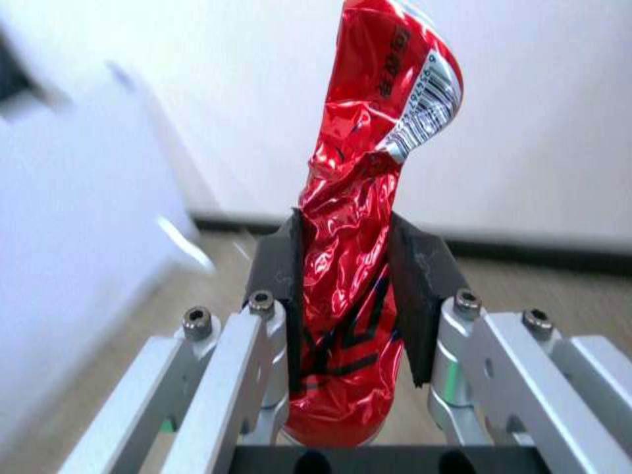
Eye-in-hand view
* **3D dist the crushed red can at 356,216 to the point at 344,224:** 5 millimeters.
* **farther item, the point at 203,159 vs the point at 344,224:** The point at 203,159.
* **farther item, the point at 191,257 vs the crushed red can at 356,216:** The point at 191,257.
